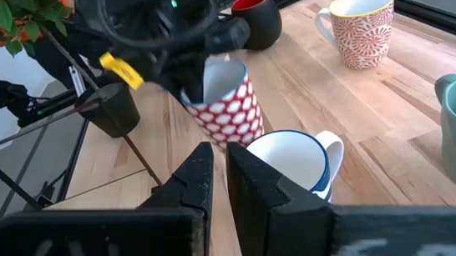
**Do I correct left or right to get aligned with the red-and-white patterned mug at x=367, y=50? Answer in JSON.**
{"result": "right"}

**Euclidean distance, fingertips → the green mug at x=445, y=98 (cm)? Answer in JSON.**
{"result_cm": 26.1}

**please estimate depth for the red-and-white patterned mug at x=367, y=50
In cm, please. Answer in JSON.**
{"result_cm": 42.2}

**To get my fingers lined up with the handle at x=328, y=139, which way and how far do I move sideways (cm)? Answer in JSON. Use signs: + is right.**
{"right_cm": 12.1}

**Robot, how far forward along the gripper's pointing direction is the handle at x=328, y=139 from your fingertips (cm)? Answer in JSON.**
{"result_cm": 14.5}

